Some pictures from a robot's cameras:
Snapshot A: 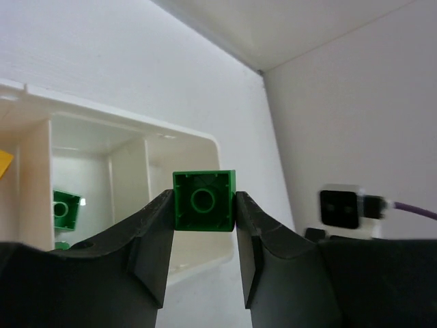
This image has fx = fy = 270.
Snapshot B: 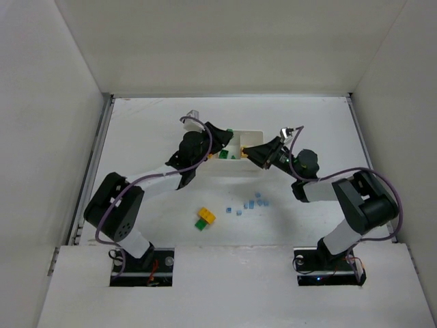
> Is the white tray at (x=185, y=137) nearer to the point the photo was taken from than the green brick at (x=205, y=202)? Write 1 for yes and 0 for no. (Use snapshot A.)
0
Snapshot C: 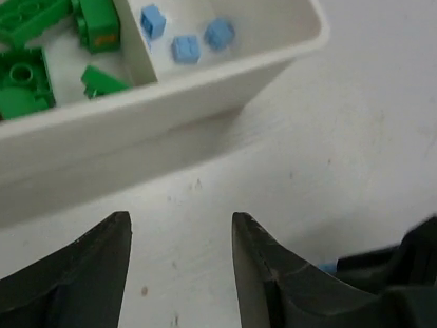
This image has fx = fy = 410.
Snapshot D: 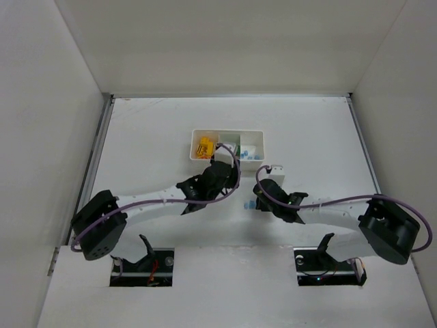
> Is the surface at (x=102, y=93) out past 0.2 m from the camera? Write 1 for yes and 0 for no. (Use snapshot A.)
1
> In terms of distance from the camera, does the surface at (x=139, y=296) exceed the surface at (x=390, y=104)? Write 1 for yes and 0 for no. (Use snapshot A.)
0
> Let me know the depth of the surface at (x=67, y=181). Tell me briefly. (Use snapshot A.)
Looks like 0.255 m.
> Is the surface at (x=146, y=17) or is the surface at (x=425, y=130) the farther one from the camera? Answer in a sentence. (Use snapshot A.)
The surface at (x=425, y=130) is farther.
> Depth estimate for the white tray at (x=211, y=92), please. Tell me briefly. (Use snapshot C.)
Around 0.221 m.
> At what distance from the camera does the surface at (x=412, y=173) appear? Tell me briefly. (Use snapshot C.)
Roughly 0.323 m.
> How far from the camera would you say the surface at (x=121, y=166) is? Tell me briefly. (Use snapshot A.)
Roughly 0.279 m.
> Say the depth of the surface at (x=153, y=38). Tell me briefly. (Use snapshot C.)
Depth: 0.292 m.
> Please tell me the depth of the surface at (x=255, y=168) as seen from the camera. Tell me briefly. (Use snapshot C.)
Approximately 0.293 m.
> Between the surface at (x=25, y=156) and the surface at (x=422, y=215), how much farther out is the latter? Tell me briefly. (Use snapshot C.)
Roughly 0.108 m.
